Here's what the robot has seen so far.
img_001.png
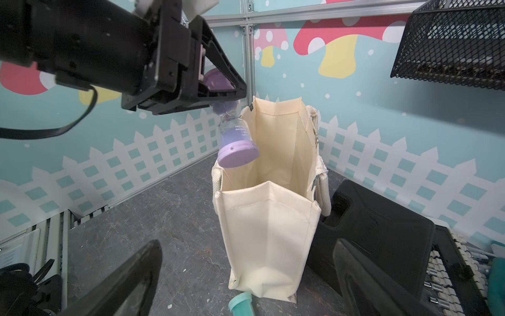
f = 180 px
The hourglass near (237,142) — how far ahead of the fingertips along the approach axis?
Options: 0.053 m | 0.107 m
0.107 m
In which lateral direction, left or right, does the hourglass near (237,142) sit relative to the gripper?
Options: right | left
left
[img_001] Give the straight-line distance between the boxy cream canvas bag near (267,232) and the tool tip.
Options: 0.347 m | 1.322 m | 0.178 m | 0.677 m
0.178 m
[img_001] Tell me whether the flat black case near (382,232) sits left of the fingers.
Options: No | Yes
No
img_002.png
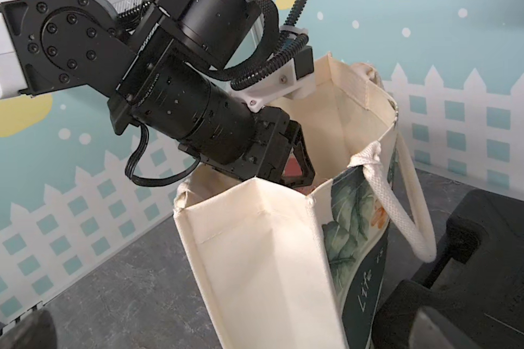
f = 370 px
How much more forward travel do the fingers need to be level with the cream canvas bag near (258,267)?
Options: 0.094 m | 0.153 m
0.153 m
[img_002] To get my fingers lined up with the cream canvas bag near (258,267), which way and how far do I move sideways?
right: 0.017 m
